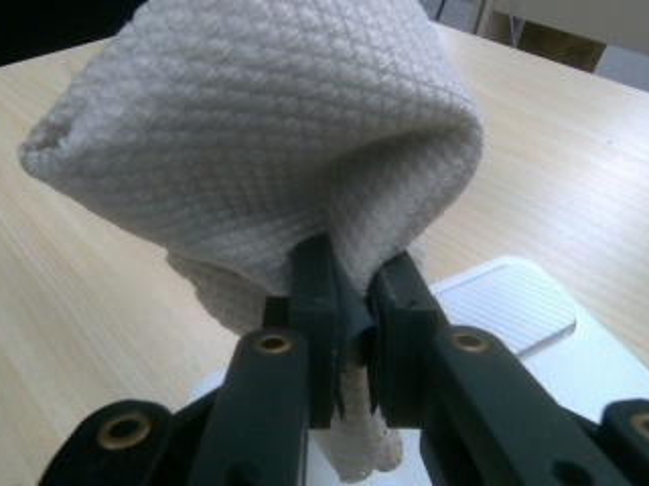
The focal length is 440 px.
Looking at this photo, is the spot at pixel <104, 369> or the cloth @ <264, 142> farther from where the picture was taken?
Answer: spot at pixel <104, 369>
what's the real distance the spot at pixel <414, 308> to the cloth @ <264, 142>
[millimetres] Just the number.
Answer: 40
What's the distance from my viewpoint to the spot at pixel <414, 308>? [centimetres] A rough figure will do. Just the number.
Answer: 8
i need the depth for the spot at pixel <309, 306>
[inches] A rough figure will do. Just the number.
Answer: 3
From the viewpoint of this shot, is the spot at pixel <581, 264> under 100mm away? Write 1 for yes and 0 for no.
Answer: 0
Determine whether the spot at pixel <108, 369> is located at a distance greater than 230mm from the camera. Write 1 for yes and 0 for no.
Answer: 0
